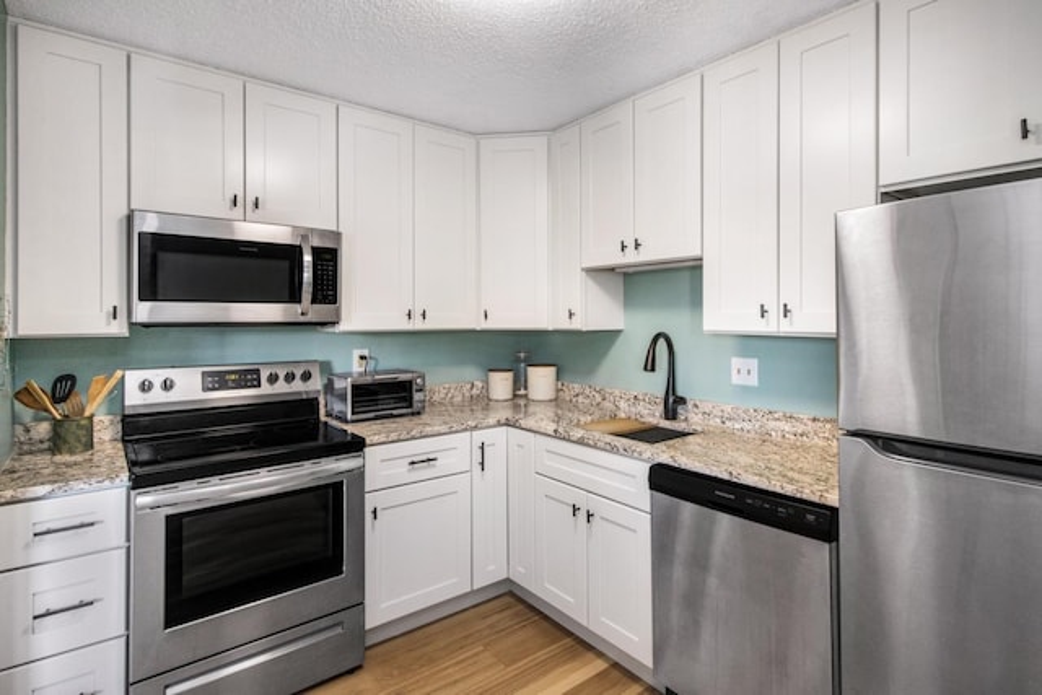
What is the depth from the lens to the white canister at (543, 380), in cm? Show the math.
Edge pixels: (541, 364), (541, 401)
Physical size across the view ≈ 21.6 cm
Apparent size = 401 - 364 = 37 px
Focal length ≈ 550 px
Depth = focal length · physical size / apparent size = 550 · 21.6 / 37 = 321.1 cm
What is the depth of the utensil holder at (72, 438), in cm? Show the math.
Edge pixels: (51, 436), (94, 436)
Physical size across the view ≈ 14.9 cm
Apparent size = 94 - 51 = 43 px
Depth = focal length · physical size / apparent size = 550 · 14.9 / 43 = 190.6 cm
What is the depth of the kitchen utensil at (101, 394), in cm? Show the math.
Edge pixels: (119, 369), (84, 416)
Physical size across the view ≈ 21.0 cm
Apparent size = √((119 - 84)² + (416 - 369)²) = 59 px
Depth = focal length · physical size / apparent size = 550 · 21.0 / 59 = 195.8 cm
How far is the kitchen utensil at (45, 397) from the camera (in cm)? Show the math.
Edge pixels: (28, 380), (60, 419)
Physical size across the view ≈ 17.2 cm
Apparent size = √((60 - 28)² + (419 - 380)²) = 50 px
Depth = focal length · physical size / apparent size = 550 · 17.2 / 50 = 189.2 cm
